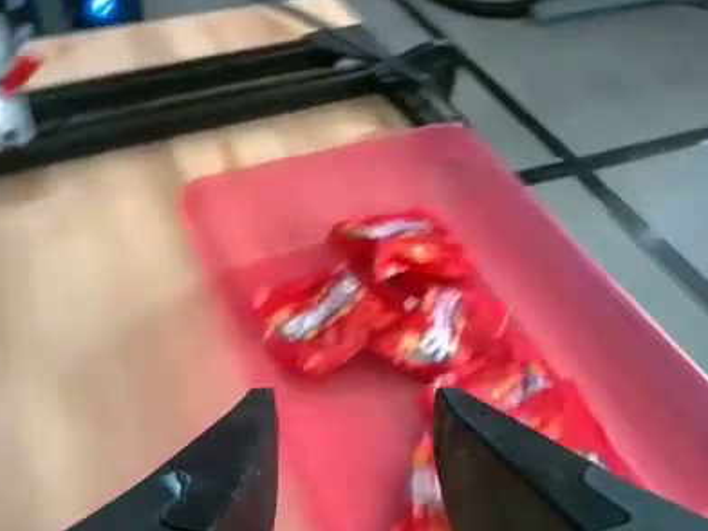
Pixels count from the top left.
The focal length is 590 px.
(1) Compute the lateral displacement of the shiny red candy packet at (320,313) from the center of the fingertips. Measure in cm. Return JSON. Positive means left.
Solution: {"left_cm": 0.8}
(2) How far away along the pointing direction is the shiny red candy packet at (320,313) from the gripper fingertips in cm? Return JSON.
Solution: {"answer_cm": 21.9}
